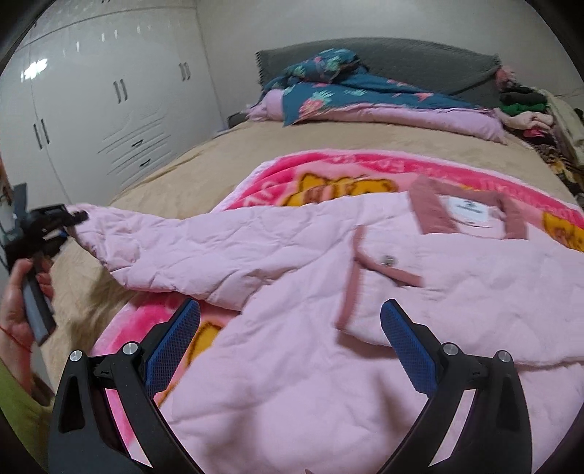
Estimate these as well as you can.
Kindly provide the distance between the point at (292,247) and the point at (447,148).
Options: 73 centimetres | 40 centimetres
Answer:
73 centimetres
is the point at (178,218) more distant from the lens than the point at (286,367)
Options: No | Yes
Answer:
Yes
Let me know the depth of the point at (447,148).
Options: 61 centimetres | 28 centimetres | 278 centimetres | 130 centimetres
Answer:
61 centimetres
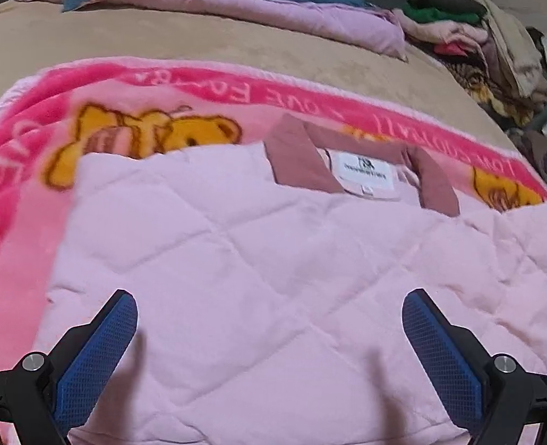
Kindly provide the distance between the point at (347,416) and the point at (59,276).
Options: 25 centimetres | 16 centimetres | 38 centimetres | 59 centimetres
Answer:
16 centimetres
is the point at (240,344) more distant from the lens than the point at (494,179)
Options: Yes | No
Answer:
No
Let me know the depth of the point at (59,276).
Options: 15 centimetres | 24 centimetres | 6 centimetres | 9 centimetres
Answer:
15 centimetres
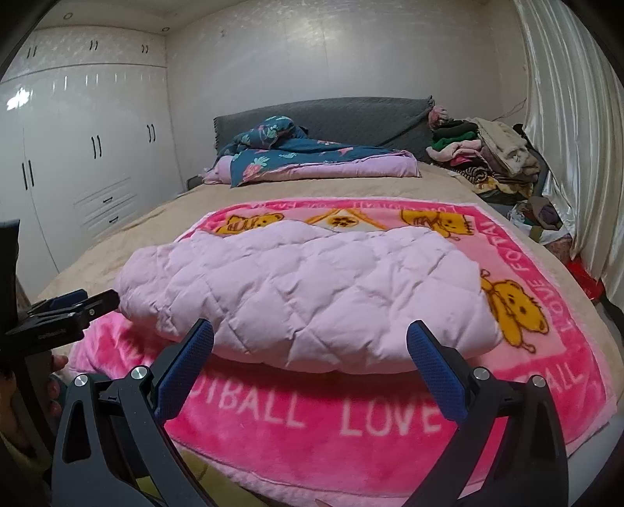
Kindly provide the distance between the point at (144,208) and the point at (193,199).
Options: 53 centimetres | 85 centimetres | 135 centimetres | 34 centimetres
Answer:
135 centimetres
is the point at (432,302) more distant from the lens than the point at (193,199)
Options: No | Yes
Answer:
No
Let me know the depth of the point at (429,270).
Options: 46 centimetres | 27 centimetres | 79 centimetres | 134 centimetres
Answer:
27 centimetres
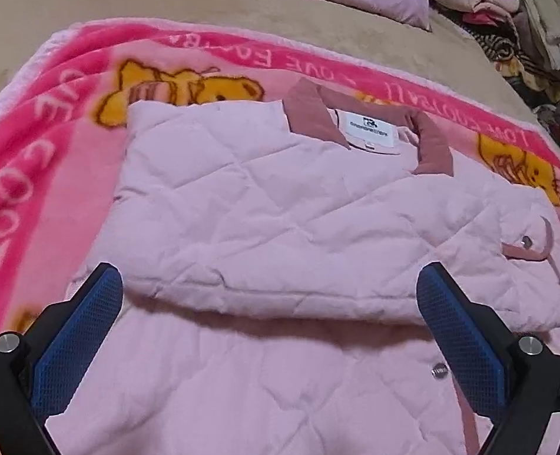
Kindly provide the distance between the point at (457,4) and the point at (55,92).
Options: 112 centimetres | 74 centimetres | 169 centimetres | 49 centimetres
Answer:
169 centimetres
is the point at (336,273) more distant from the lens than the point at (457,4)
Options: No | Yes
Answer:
No
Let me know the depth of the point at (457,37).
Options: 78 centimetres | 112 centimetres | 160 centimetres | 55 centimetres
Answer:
112 centimetres
